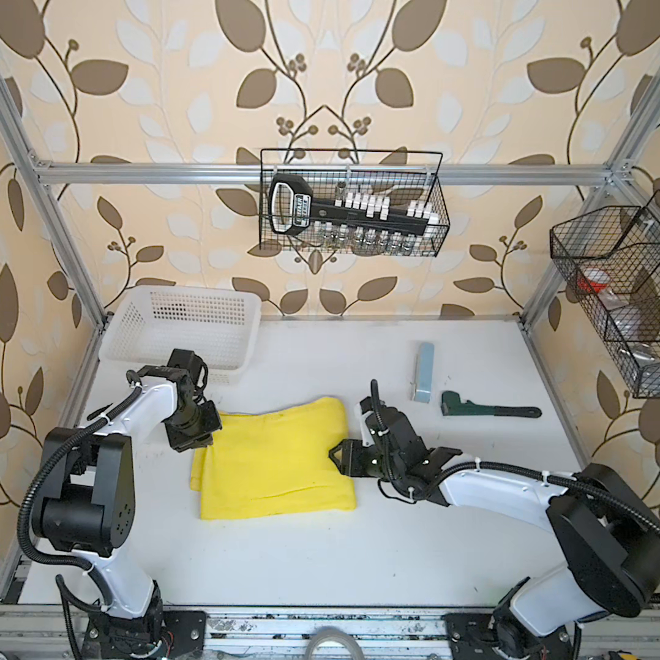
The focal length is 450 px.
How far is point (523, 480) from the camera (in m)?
0.537
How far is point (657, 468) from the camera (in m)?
0.845
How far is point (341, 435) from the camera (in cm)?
94.8
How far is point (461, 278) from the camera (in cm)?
116.6
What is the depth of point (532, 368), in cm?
113.0
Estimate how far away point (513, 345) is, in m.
1.177
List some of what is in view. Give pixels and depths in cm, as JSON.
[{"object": "red white cup", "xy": [596, 280], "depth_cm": 82.2}, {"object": "side black wire basket", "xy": [650, 289], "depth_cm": 81.3}, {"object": "green pipe wrench", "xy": [452, 404], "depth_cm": 104.5}]
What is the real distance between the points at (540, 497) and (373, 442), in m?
0.269
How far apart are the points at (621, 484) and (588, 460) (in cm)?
63.7
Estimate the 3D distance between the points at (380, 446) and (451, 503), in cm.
13.6
